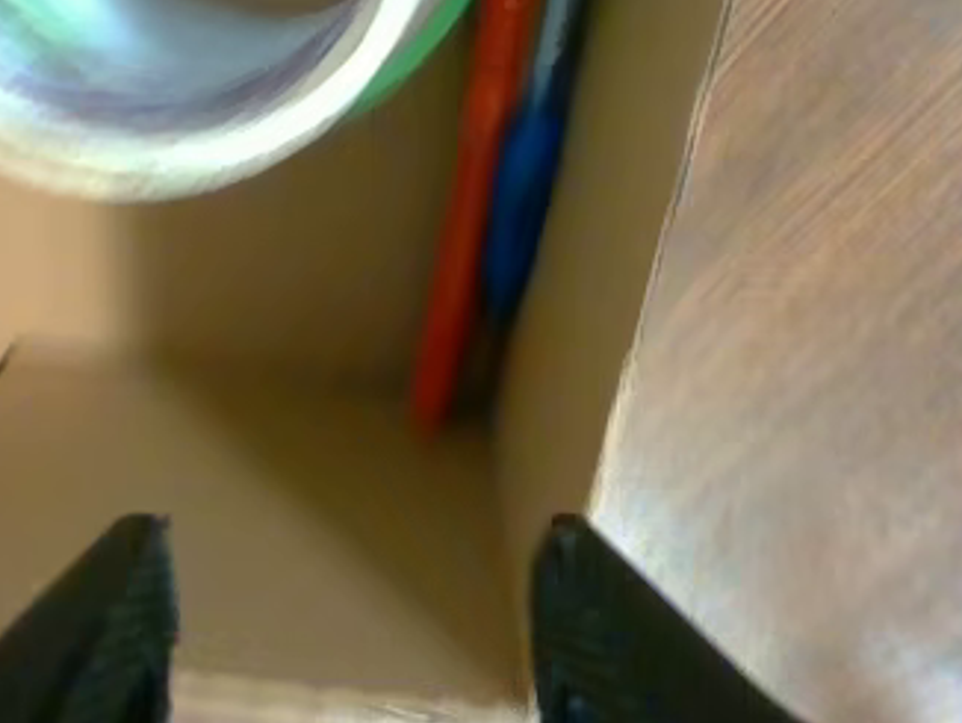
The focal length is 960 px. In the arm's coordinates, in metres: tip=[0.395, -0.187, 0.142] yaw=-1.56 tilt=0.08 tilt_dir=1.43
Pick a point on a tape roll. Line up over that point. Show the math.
Tape roll: pixel (110, 87)
Where the gripper would land: (412, 103)
Gap right in the image: about -0.052 m
Gap up in the image: about 0.020 m
Image right, in the arm's axes = (cos(yaw), sin(yaw)) = (cos(-1.56), sin(-1.56)) = (0.011, -1.000)
Image up, in the arm's axes = (-sin(yaw), cos(yaw)) = (1.000, 0.011)
Move = gap right * image right + gap up * image up = -0.052 * (0.011, -1.000) + 0.020 * (1.000, 0.011) = (0.019, 0.052) m
Target = tip + move = (0.395, -0.187) + (0.019, 0.052) = (0.414, -0.135) m
Length of the move = sqrt(0.019^2 + 0.052^2) = 0.055 m
Lined up before the move (within 0.02 m)? 0.055 >= 0.02, so no
